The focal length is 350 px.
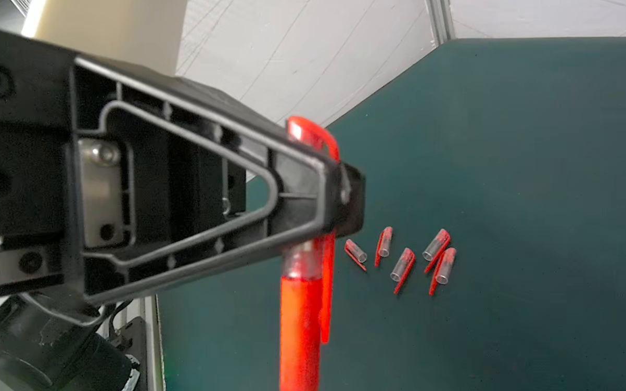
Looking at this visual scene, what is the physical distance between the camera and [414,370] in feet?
0.866

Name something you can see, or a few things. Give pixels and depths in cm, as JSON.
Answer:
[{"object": "pen", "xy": [298, 324], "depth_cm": 8.5}]

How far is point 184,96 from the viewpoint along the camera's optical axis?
97mm

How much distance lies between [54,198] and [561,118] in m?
0.501

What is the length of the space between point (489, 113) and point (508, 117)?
1.21 inches

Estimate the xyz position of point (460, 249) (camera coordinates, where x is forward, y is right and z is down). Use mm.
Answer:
(338, 143, 50)

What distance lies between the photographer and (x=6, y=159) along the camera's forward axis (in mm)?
95

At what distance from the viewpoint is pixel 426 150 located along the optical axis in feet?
1.628

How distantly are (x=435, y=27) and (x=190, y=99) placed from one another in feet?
2.630

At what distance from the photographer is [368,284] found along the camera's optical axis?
0.350 metres

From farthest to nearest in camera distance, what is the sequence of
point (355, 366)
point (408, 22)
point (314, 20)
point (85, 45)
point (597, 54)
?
point (408, 22) → point (314, 20) → point (597, 54) → point (355, 366) → point (85, 45)

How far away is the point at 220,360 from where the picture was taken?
1.145 ft

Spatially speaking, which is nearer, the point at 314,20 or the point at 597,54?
the point at 597,54

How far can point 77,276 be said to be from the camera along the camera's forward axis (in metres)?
0.104

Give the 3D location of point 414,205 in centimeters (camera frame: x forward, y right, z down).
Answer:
(41.7, 12.0, 1.2)

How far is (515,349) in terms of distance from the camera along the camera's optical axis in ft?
0.815

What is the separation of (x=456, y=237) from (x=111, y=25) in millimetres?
326

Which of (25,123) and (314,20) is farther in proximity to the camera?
(314,20)
